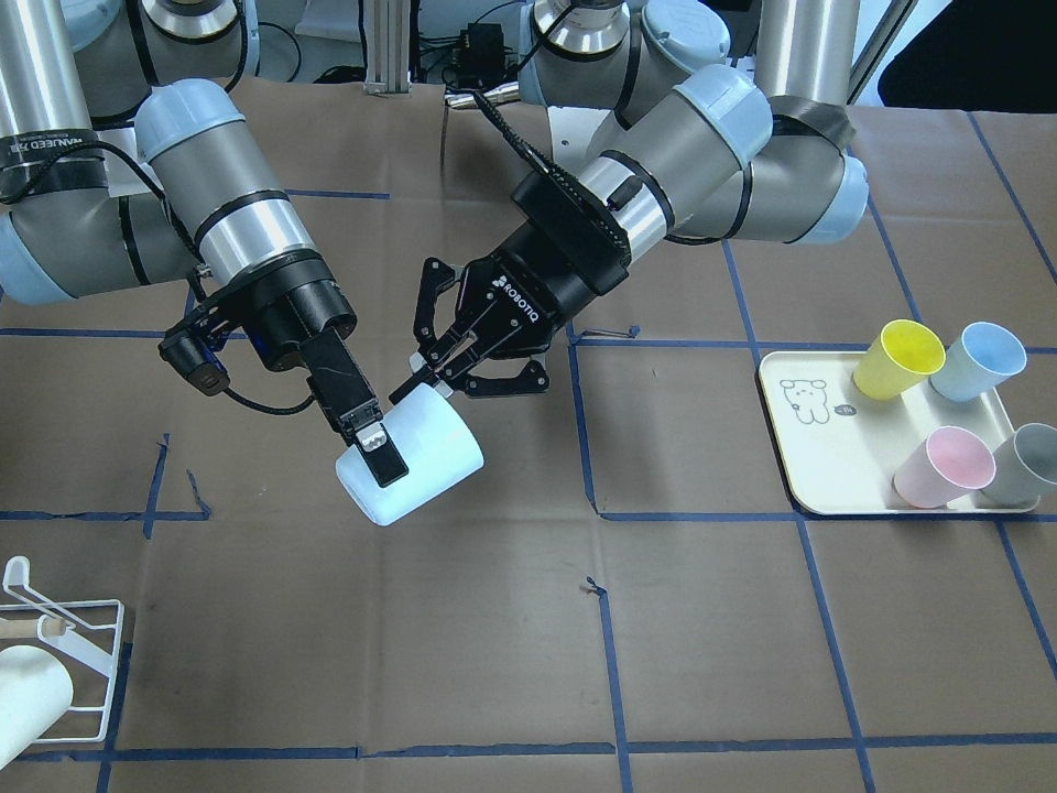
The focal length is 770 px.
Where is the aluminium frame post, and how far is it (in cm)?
(387, 22), 109.1 cm
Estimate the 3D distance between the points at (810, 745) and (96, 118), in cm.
109.5
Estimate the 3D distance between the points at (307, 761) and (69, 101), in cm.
61.2
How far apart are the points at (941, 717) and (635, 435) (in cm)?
41.5
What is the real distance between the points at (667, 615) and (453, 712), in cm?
25.1
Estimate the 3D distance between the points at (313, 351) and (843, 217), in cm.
46.0
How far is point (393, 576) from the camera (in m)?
0.820
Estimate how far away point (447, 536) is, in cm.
84.6
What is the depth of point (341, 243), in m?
1.037
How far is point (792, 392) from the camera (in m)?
0.954
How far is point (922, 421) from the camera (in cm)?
94.4
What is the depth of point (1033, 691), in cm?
79.7
